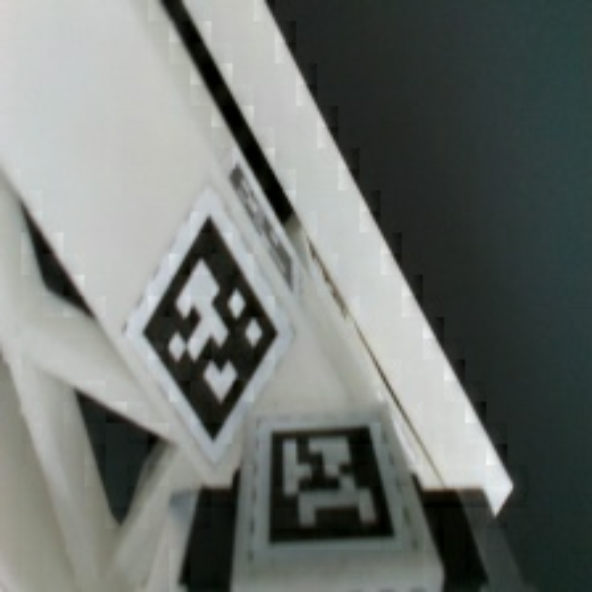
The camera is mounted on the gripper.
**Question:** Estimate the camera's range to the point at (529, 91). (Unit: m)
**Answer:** Somewhere near 0.181 m.

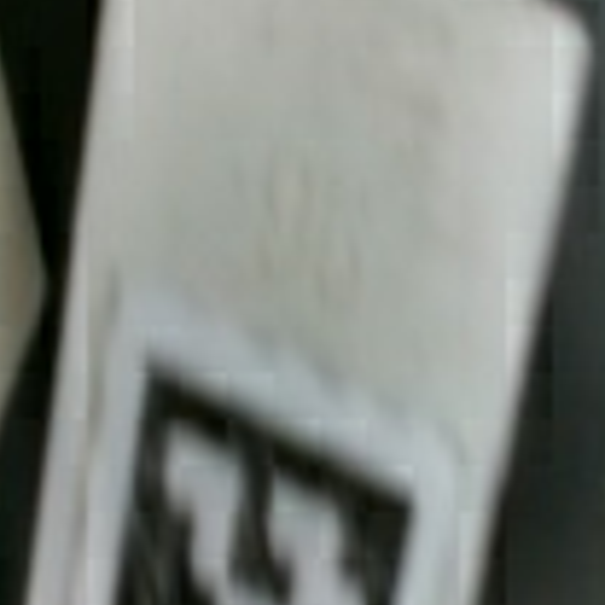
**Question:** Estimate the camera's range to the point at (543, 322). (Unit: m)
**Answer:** Somewhere near 0.096 m.

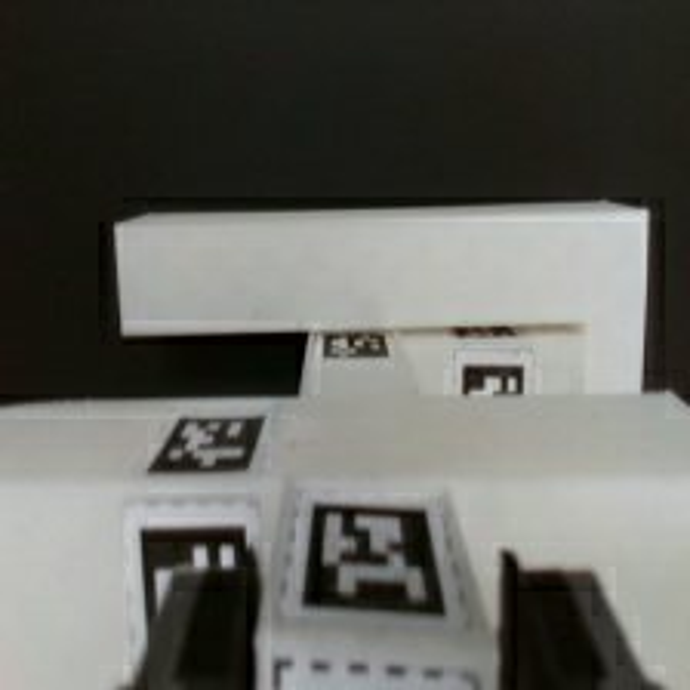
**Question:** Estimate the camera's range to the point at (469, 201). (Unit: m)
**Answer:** Somewhere near 0.183 m.

